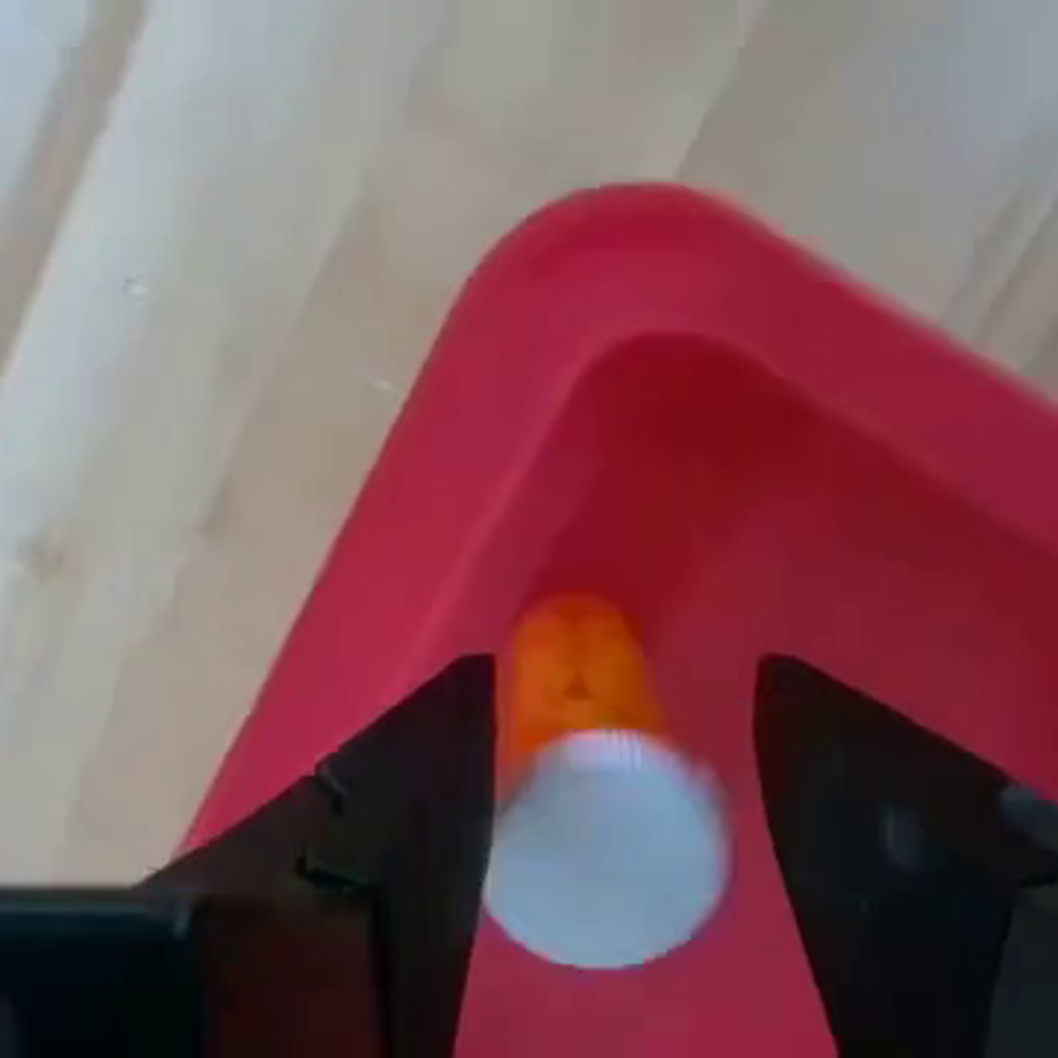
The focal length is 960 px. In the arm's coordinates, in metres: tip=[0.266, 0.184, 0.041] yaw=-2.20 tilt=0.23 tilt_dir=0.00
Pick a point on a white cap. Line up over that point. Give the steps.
White cap: pixel (609, 856)
Spot straight below the gripper: (643, 703)
Error right in the picture: about -0.003 m
Error up in the picture: about -0.011 m
Picture right, in the arm's axes = (cos(yaw), sin(yaw)) = (cos(-2.20), sin(-2.20)) = (-0.589, -0.808)
Picture up, in the arm's axes = (-sin(yaw), cos(yaw)) = (0.808, -0.589)
Move = error right * picture right + error up * picture up = -0.003 * (-0.589, -0.808) + (-0.011) * (0.808, -0.589) = (-0.007, 0.009) m
New position = tip + move = (0.266, 0.184) + (-0.007, 0.009) = (0.259, 0.193) m
Length of the move = sqrt((-0.007)^2 + 0.009^2) = 0.011 m
Lined up before the move (within 0.02 m)? 0.011 < 0.02, so yes
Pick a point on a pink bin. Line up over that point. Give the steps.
Pink bin: pixel (786, 365)
Spot straight below the gripper: (643, 703)
Error right in the picture: about 0.019 m
Error up in the picture: about 0.039 m
Picture right, in the arm's axes = (cos(yaw), sin(yaw)) = (cos(-2.20), sin(-2.20)) = (-0.589, -0.808)
Picture up, in the arm's axes = (-sin(yaw), cos(yaw)) = (0.808, -0.589)
Move = error right * picture right + error up * picture up = 0.019 * (-0.589, -0.808) + 0.039 * (0.808, -0.589) = (0.020, -0.038) m
New position = tip + move = (0.266, 0.184) + (0.020, -0.038) = (0.286, 0.146) m
Length of the move = sqrt(0.020^2 + (-0.038)^2) = 0.043 m
Lined up before the move (within 0.02 m)? 0.043 >= 0.02, so no
